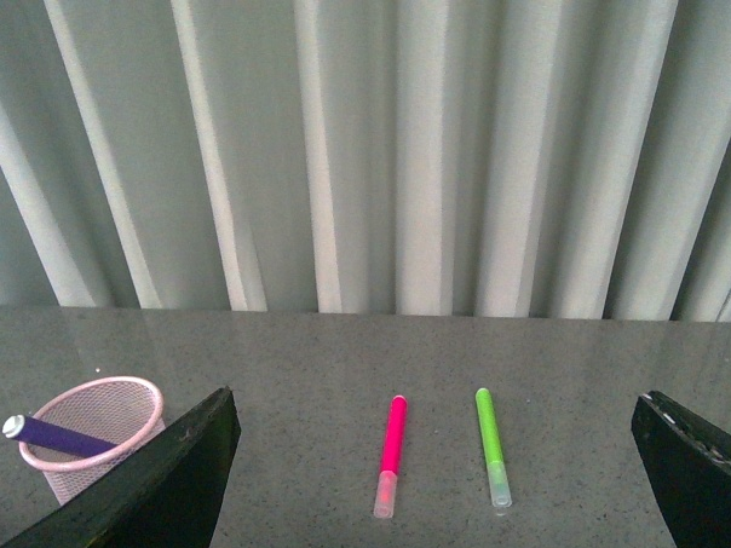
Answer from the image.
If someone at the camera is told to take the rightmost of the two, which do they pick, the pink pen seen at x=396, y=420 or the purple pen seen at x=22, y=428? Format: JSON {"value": "the pink pen"}
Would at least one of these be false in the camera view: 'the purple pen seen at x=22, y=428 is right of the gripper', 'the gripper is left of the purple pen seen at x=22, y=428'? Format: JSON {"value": "yes"}
